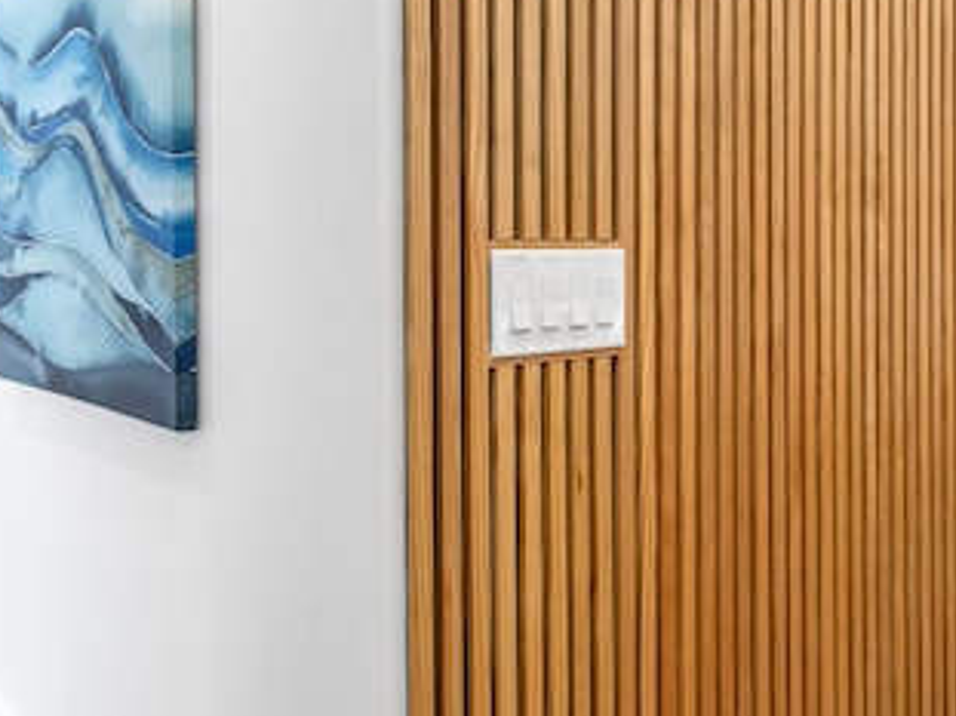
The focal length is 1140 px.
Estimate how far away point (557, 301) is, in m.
1.407
